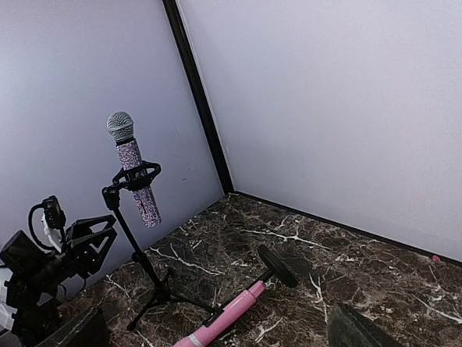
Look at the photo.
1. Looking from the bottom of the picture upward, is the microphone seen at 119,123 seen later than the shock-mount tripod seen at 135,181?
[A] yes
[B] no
[A]
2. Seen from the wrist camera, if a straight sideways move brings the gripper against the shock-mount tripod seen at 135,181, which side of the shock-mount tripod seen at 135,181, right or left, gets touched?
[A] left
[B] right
[B]
